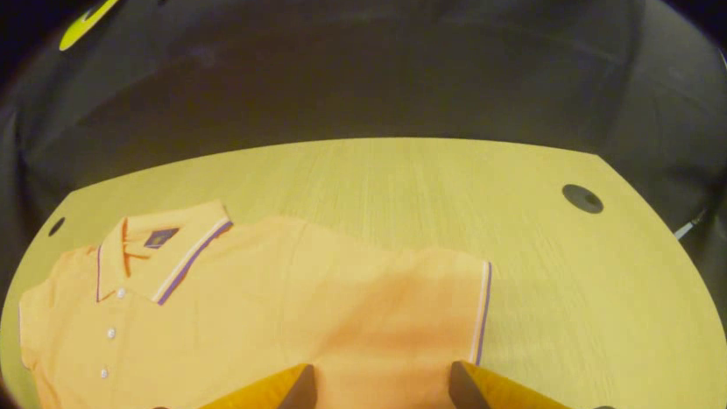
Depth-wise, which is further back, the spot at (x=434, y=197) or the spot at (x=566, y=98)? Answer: The spot at (x=566, y=98).
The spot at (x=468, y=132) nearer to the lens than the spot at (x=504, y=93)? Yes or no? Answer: No.
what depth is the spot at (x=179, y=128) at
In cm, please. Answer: 41 cm.
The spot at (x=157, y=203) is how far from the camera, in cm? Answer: 36 cm.
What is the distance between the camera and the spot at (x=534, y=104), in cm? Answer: 38 cm.
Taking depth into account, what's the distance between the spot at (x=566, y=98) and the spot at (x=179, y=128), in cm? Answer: 67 cm.
